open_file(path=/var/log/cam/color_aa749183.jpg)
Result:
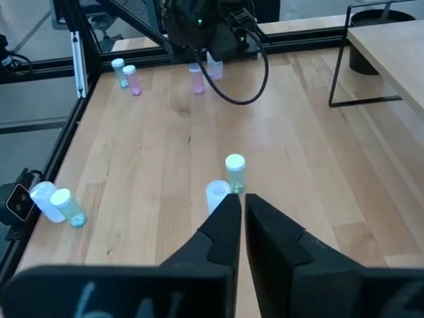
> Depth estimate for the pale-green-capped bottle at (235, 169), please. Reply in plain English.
Looks like 390mm.
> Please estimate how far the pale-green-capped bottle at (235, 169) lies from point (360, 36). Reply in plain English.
My estimate is 283mm.
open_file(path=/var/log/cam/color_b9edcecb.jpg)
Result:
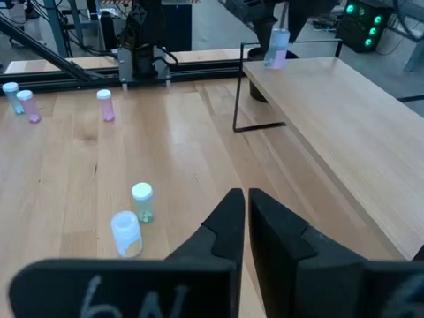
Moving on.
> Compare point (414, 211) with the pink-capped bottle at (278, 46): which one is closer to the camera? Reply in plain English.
That's point (414, 211).
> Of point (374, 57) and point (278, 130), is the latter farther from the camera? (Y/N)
N
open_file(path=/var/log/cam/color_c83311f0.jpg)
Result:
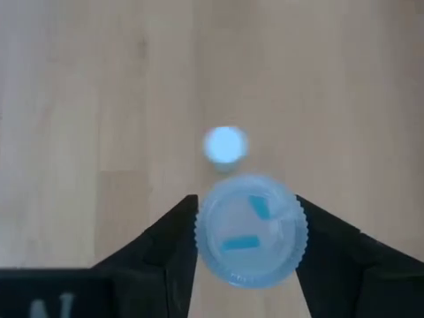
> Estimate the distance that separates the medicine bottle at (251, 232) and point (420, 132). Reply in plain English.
Estimated: 261mm.
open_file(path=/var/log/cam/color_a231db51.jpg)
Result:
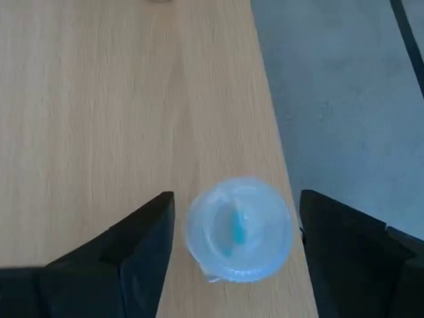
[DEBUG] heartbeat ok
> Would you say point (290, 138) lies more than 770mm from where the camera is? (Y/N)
Y
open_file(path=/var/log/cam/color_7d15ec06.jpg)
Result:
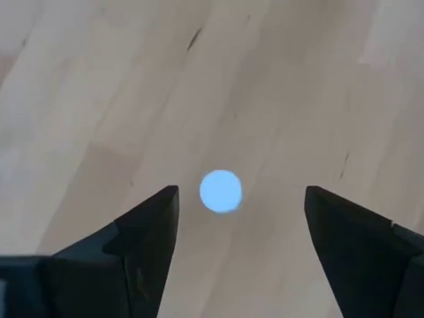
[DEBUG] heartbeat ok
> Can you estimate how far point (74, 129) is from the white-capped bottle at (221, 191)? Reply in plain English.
They're about 149mm apart.
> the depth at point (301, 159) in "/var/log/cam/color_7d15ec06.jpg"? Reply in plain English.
Close to 244mm.
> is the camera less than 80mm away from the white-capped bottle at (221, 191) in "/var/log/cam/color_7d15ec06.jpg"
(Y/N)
N
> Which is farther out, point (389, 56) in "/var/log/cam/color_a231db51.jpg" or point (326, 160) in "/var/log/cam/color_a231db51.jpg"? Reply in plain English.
Point (389, 56) in "/var/log/cam/color_a231db51.jpg", it's more distant.
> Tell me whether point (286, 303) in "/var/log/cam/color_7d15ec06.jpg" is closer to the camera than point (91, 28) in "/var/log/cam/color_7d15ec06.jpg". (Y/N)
Y
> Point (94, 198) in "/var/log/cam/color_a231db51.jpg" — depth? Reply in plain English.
The depth is 139mm.
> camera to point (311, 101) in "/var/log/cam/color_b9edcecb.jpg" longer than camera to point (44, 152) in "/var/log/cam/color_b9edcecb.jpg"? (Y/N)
N
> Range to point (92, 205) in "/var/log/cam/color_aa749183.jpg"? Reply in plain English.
That's 445mm.
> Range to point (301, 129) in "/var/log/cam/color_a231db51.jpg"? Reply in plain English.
Roughly 1239mm from the viewpoint.
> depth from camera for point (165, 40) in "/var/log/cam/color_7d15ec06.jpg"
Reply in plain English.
260mm.
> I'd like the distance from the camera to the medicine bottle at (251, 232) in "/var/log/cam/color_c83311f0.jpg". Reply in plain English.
Depth: 80mm.
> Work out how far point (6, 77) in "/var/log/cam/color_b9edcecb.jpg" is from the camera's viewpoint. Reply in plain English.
I'd say 706mm.
